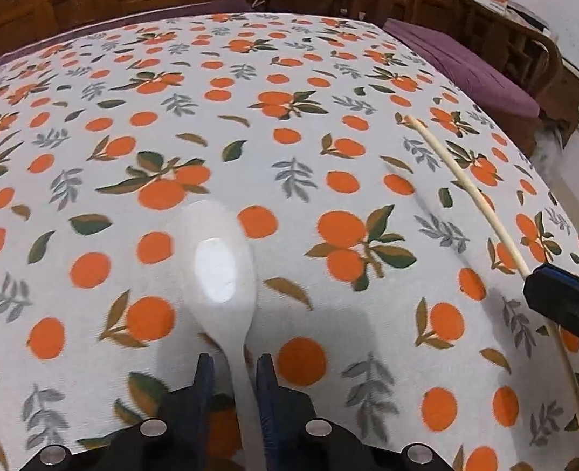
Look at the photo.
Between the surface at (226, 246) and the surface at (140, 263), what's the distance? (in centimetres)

around 4 cm

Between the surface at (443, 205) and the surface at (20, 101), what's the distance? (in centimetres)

around 39 cm

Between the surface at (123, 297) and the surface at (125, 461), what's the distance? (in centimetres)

around 9 cm

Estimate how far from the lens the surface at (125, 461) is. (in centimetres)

around 5 cm

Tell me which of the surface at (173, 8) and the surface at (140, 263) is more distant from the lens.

the surface at (173, 8)

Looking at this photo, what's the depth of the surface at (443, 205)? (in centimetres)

around 20 cm

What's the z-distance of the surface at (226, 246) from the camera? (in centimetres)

around 15 cm

